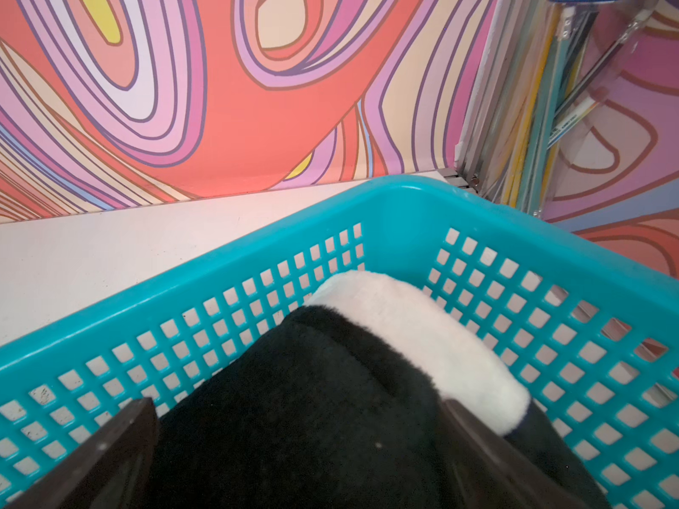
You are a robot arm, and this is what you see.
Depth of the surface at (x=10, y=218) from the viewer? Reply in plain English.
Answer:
37.4cm.
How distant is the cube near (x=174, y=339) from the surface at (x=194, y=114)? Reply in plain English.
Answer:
There isn't a cube in this view.
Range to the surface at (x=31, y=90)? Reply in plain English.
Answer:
Maybe 30.3cm.
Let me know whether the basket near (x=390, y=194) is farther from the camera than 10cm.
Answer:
yep
